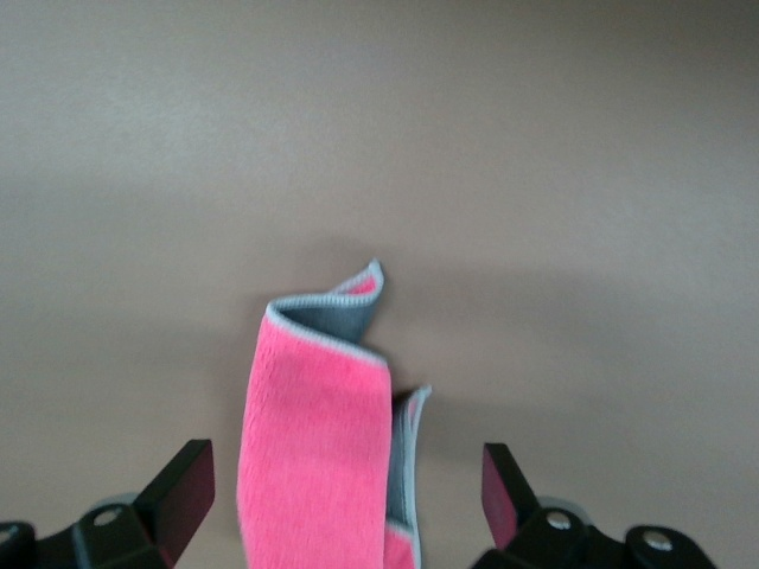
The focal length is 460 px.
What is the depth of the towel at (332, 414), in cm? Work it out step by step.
Actual span ≈ 9.9 cm
Edge pixels: (246, 410), (417, 419)
Span in pixels = √((417 - 246)² + (419 - 410)²) = 171 px
Depth = focal length × actual span / span in pixels = 460 × 9.9 / 171 = 26.6 cm
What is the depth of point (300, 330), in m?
0.240
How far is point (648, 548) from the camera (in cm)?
9.4
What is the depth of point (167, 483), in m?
0.122
